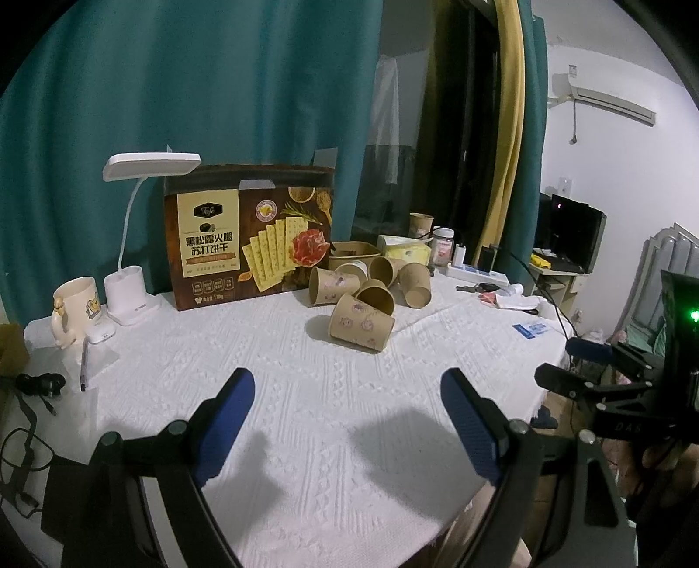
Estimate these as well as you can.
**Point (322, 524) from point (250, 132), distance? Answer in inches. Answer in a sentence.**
The distance of point (322, 524) from point (250, 132) is about 25.6 in.

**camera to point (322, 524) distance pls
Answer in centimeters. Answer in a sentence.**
In this image, the depth of point (322, 524) is roughly 16.5 cm.

